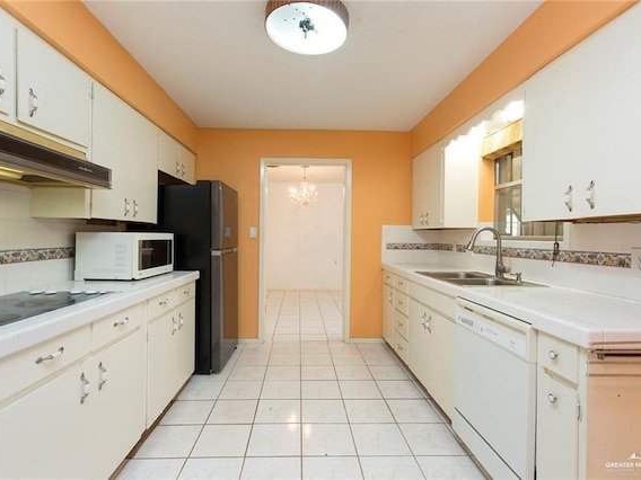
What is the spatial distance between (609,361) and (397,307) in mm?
2050

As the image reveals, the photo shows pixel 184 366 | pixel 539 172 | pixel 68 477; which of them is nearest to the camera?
pixel 68 477

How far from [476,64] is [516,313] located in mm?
1750

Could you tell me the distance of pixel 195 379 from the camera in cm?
266

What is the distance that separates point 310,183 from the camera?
710 centimetres

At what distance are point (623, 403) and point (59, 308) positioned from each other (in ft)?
6.81

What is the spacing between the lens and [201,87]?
253cm

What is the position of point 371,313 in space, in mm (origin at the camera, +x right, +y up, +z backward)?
(579, -846, -3694)

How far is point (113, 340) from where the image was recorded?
4.86 ft

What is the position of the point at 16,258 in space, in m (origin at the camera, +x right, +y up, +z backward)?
(-1.54, -0.09, -1.57)

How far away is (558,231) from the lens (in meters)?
2.01

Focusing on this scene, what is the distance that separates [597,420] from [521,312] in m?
0.41

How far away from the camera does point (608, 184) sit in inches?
52.3

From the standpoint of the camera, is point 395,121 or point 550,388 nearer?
point 550,388

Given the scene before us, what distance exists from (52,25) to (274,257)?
597cm

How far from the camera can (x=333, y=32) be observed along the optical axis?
1.67m

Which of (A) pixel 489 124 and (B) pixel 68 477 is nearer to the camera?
(B) pixel 68 477

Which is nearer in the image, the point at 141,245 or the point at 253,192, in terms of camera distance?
the point at 141,245

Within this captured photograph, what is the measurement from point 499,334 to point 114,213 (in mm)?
2213

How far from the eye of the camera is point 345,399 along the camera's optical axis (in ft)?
7.86

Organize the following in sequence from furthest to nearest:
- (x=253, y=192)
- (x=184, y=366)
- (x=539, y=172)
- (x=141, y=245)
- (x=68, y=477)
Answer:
1. (x=253, y=192)
2. (x=184, y=366)
3. (x=141, y=245)
4. (x=539, y=172)
5. (x=68, y=477)

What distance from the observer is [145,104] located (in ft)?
7.38

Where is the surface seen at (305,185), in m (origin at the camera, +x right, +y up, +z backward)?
(-0.30, 1.04, -6.09)
